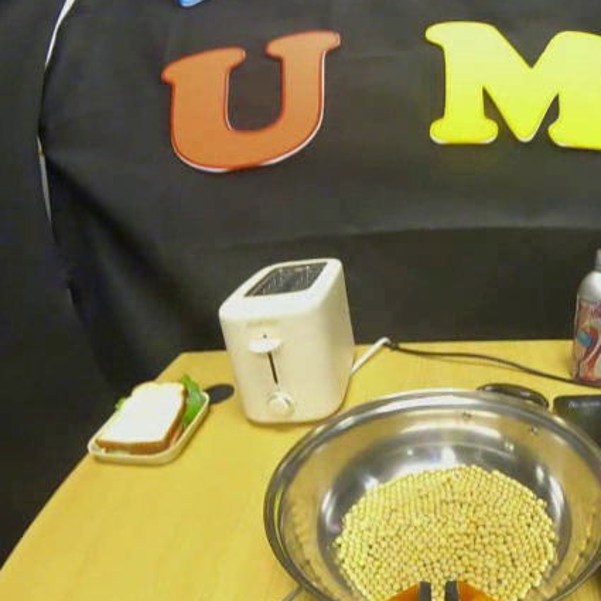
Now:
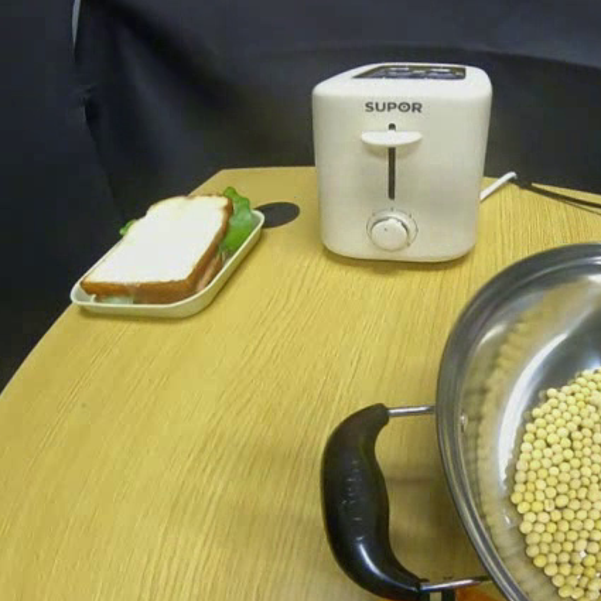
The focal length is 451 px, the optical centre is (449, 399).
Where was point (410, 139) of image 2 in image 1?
[277, 344]
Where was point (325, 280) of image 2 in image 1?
[249, 438]
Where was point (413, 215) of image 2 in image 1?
[292, 392]
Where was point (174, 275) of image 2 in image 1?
[155, 437]
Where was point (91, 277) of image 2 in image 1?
[100, 437]
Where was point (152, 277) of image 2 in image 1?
[140, 438]
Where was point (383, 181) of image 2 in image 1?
[269, 373]
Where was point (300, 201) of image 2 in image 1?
[234, 379]
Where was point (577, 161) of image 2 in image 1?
[442, 313]
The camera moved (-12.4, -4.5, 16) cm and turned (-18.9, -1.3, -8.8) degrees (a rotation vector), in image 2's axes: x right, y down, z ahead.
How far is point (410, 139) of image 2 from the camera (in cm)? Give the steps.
Match in image 1: (277, 344)
Lens distortion: too large to triangulate
Depth by eye: about 23.7 cm
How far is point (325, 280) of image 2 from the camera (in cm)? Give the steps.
Match in image 1: (249, 438)
Lens distortion: too large to triangulate
Depth by eye: about 31.0 cm
